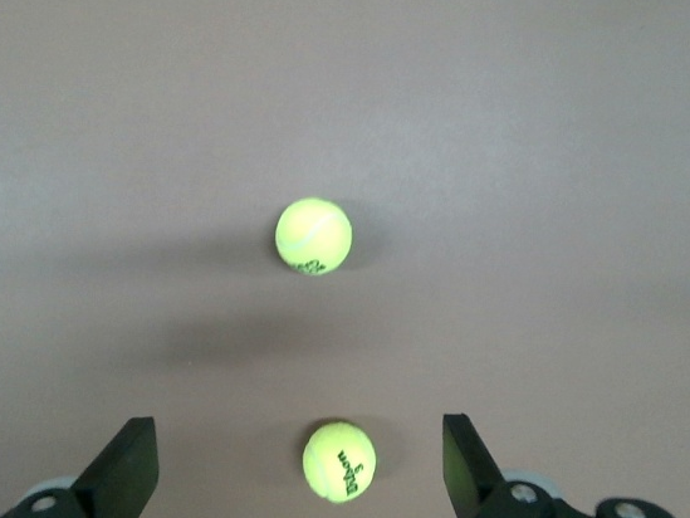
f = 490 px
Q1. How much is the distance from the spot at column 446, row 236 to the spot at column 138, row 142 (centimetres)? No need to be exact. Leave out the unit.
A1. 31

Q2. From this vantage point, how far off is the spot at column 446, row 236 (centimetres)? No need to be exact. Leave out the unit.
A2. 48

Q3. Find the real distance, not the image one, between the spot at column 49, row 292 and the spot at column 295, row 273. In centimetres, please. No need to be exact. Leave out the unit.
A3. 24

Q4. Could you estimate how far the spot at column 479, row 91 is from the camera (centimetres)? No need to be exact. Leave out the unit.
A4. 46

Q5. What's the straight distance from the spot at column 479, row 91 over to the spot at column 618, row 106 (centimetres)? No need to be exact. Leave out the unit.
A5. 14

